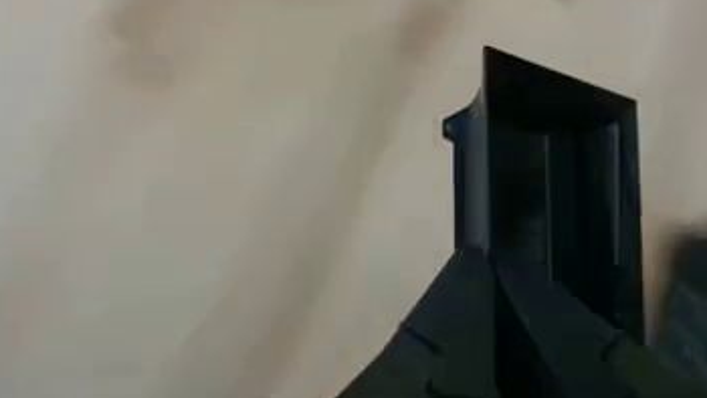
Of the spot at pixel (x=239, y=71) and the plate at pixel (x=548, y=180), which sits deeper in the scene? The spot at pixel (x=239, y=71).
Estimate depth: the spot at pixel (x=338, y=180). Report lengths in inches. 10.5in.
How much distance lies between the plate at pixel (x=548, y=180) and the spot at pixel (x=239, y=71), point to point? Report lengths in inches. 7.0in.
What's the distance to the spot at pixel (x=172, y=241) from the camera position? Report lengths in inches. 10.1in.
Using depth, how far is the spot at pixel (x=431, y=356) from the spot at pixel (x=172, y=241)? Report lengths in inches. 7.9in.
